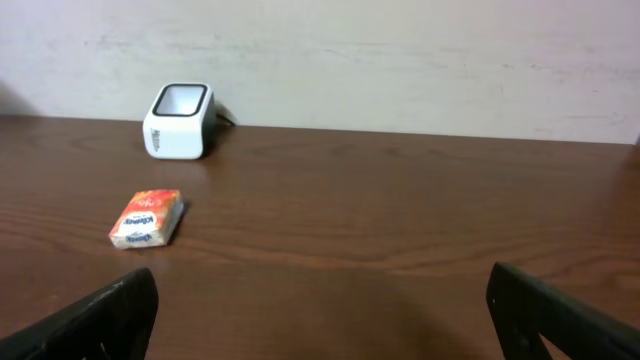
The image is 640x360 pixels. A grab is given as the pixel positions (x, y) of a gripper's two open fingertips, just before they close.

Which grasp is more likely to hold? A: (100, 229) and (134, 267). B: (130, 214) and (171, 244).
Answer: B

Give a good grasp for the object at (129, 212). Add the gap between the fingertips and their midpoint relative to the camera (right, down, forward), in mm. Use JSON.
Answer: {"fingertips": [[94, 248], [186, 240]], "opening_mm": 88, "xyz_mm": [-179, 67, 328]}

